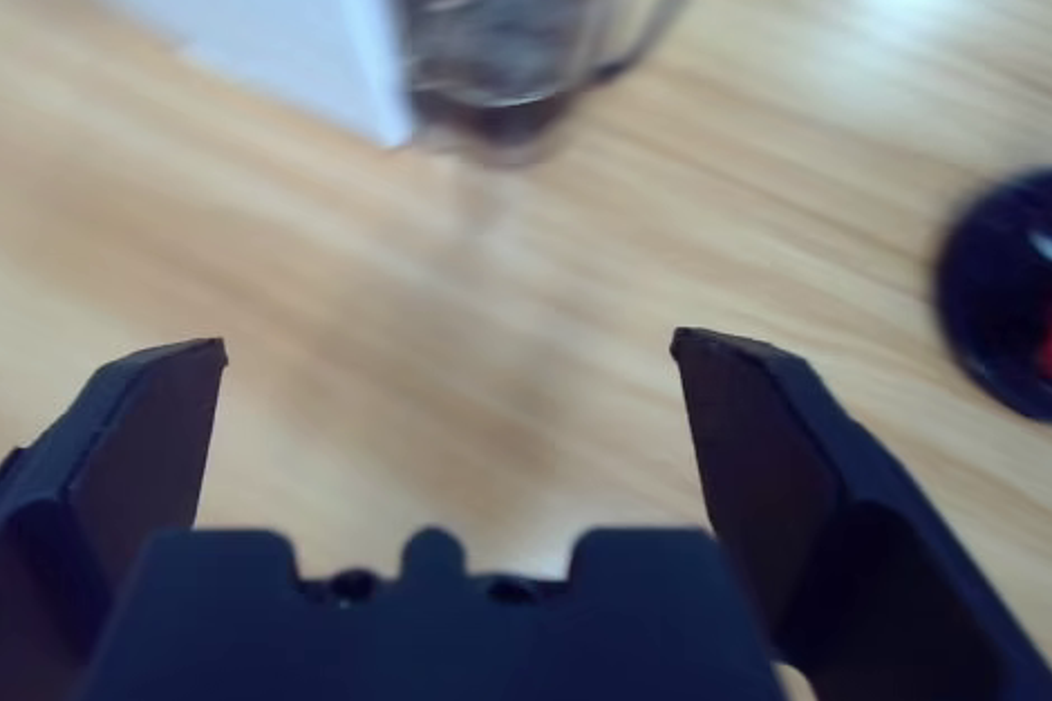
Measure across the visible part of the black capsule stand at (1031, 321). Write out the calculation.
Actual span ≈ 10.1 cm
Endpoints: (1031, 173), (1031, 417)
Span in the image = 417 - 173 = 244 px
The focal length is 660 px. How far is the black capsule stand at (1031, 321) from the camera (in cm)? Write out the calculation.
Distance from the camera = focal length * actual span / span in the image = 660 * 10.1 / 244 = 27.3 cm
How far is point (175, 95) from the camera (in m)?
0.323
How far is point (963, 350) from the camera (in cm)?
26.3
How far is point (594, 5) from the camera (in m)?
0.220
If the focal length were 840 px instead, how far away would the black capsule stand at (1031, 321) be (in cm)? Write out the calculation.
Distance from the camera = focal length * actual span / span in the image = 840 * 10.1 / 244 = 34.8 cm
